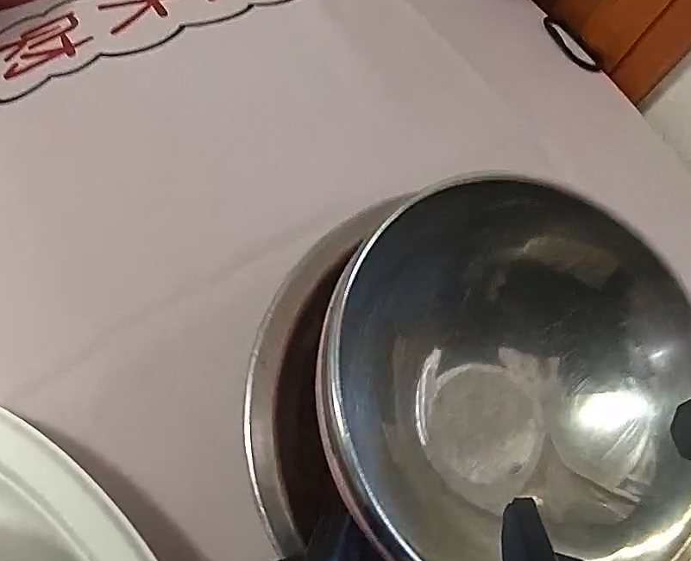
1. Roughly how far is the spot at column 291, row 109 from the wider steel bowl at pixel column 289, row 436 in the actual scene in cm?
16.5 centimeters
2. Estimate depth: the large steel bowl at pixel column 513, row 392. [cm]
14.6 centimeters
